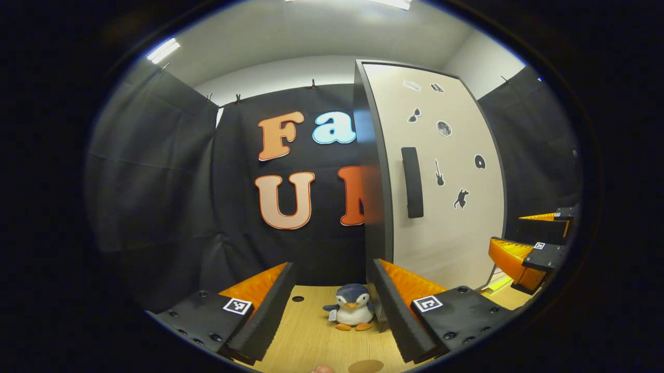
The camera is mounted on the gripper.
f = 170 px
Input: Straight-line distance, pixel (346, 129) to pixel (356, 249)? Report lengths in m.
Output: About 0.706 m apart.
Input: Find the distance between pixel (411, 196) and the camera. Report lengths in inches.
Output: Approximately 10.9 in.
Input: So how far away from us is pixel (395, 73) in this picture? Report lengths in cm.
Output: About 32.8 cm.
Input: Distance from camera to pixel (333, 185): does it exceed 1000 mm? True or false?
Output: false
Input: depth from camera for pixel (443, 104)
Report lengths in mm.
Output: Roughly 306 mm from the viewpoint.
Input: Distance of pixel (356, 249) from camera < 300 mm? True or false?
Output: false
